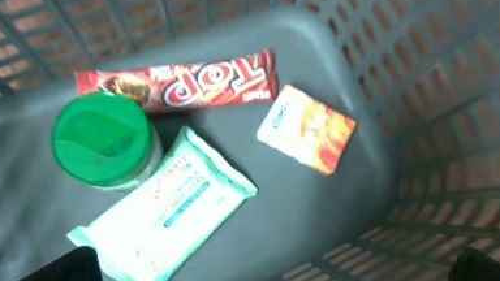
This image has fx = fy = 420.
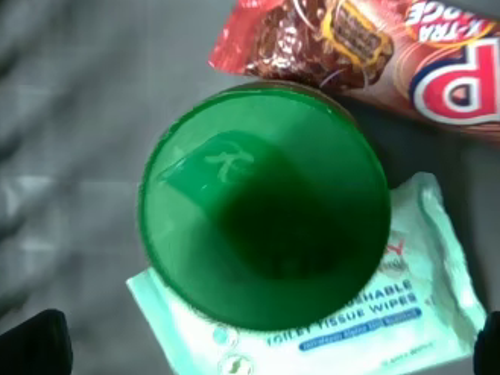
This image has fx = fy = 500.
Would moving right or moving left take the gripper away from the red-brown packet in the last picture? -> left
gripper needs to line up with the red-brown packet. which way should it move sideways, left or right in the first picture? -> left
